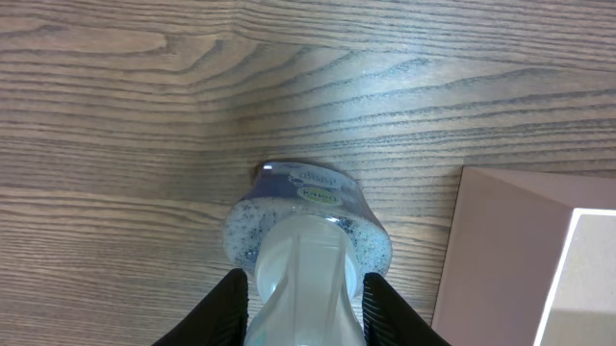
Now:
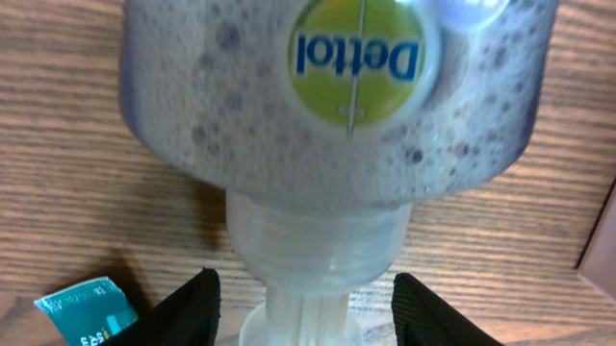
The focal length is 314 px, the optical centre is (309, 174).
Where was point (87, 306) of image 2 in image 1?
out of view
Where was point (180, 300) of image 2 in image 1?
on the gripper
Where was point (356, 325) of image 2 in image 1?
out of view
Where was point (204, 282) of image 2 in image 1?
on the gripper
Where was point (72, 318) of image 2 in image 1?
out of view
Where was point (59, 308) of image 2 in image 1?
out of view
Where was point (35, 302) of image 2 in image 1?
out of view
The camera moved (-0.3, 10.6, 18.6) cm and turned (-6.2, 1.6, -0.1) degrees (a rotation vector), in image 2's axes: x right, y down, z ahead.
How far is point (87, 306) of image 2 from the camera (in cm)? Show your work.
Match in image 1: out of view, so can't triangulate
Depth by eye: about 10.2 cm
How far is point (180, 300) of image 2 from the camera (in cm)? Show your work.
Match in image 1: it moves with the camera, so can't triangulate
Depth by eye: about 7.2 cm
